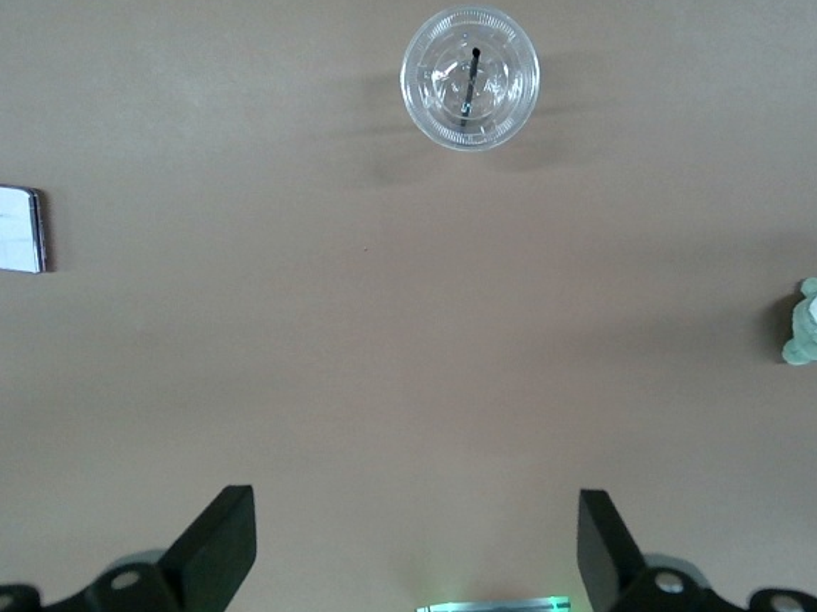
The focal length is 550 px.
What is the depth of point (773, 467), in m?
0.64
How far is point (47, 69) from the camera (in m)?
0.52
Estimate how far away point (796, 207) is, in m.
0.56
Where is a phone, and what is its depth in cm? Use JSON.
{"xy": [22, 228], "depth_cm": 54.8}
